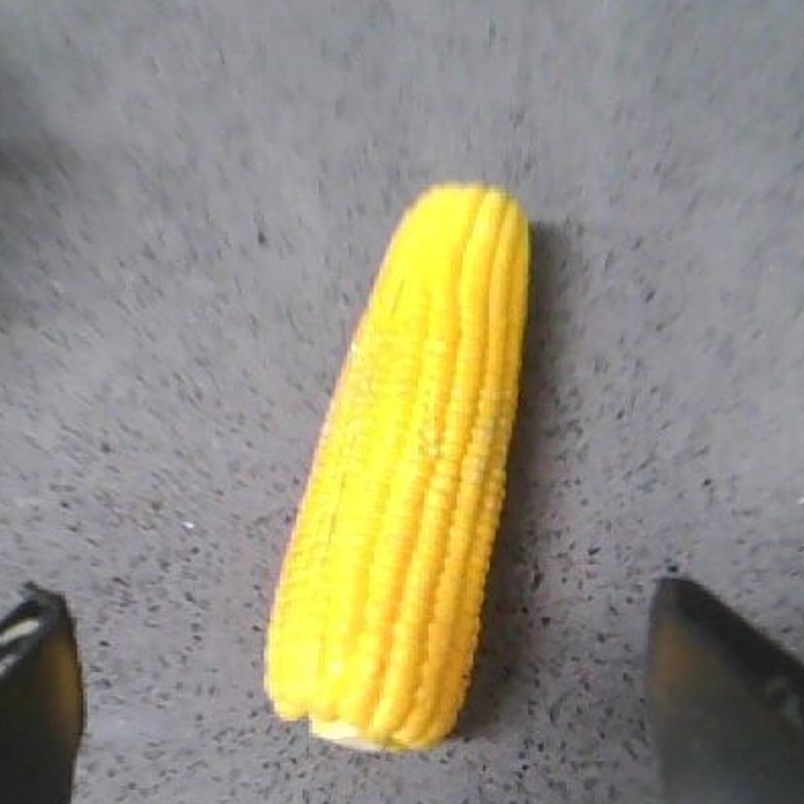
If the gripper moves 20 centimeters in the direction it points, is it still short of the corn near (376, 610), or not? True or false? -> false
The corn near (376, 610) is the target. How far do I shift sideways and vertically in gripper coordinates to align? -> 0.6 centimeters right, 5.9 centimeters down
